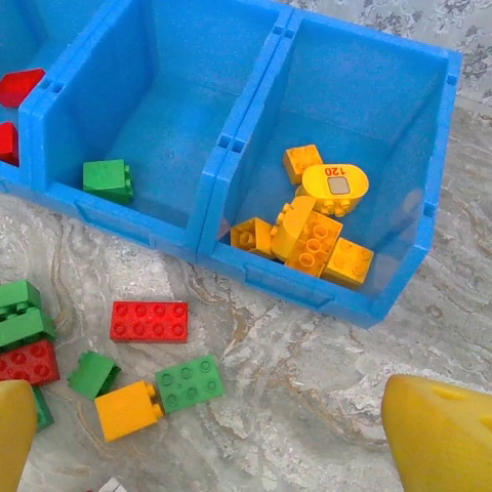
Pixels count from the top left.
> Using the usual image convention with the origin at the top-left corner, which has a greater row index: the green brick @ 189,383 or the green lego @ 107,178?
the green brick
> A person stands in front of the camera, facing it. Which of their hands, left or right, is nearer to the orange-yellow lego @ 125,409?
right
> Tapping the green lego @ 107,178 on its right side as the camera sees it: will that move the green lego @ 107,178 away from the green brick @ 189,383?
yes
